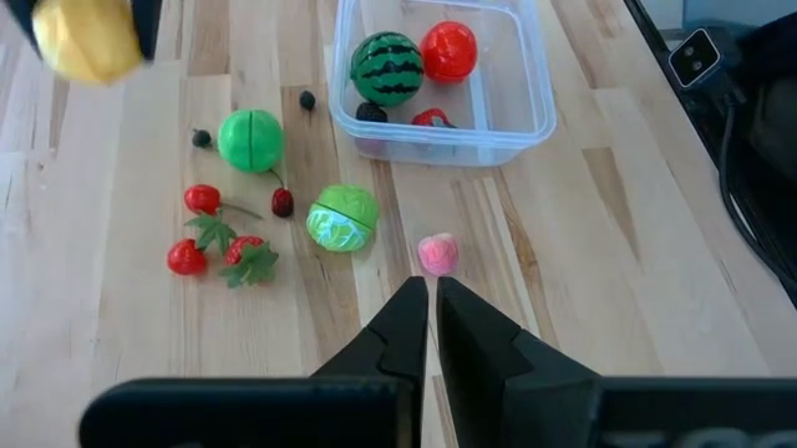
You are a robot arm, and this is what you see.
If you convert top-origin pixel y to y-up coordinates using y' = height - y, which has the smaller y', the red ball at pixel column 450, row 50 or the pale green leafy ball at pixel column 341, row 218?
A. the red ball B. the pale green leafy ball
B

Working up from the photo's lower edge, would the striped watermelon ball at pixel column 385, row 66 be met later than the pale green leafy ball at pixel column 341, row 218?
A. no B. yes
B

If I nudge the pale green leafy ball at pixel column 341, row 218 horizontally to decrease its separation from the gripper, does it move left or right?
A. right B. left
A

